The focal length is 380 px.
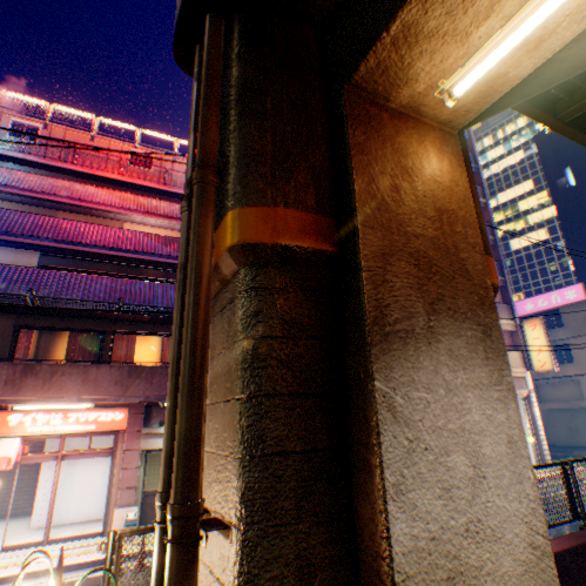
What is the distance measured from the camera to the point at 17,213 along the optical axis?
1602 cm

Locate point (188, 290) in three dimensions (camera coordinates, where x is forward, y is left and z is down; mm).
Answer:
(3043, 831, -28)

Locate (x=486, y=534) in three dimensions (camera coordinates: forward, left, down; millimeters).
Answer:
(2668, -1361, 1684)

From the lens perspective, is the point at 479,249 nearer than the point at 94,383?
Yes

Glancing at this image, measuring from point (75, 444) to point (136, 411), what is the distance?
13.3 feet

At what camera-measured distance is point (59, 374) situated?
41.0 feet

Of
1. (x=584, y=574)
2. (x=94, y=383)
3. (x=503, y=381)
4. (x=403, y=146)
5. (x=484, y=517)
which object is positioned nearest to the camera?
(x=484, y=517)

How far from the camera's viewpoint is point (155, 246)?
695 inches

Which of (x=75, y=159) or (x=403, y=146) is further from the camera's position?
(x=75, y=159)

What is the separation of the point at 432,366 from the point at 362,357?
59cm

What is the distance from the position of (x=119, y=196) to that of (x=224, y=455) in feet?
66.0

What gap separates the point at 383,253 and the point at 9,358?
1335 cm

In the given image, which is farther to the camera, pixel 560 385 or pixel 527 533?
pixel 560 385

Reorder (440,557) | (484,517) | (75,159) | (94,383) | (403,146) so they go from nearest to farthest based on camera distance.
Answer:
(440,557), (484,517), (403,146), (94,383), (75,159)

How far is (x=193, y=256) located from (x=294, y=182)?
108 centimetres

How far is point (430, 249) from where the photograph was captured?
330 cm

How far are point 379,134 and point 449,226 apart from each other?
1.10m

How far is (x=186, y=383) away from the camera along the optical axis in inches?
110

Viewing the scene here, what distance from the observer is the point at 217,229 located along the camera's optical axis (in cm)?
346

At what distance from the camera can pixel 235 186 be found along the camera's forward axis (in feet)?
10.5

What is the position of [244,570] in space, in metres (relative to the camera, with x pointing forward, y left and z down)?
(2.42, 0.29, 1.71)

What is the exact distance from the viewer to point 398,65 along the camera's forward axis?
10.7 feet

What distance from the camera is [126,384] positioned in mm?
13252
